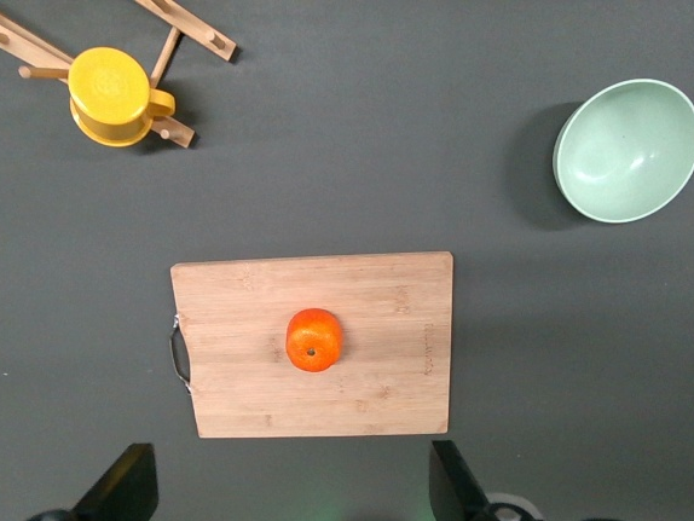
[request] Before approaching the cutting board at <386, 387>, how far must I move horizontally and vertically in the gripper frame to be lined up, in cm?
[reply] 8.8cm right / 9.1cm down.
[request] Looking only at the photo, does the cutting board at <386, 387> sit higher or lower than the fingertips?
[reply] Higher.
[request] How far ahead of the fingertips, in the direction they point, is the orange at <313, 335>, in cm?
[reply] 34.8cm.
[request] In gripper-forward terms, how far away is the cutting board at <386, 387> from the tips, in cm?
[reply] 41.9cm.
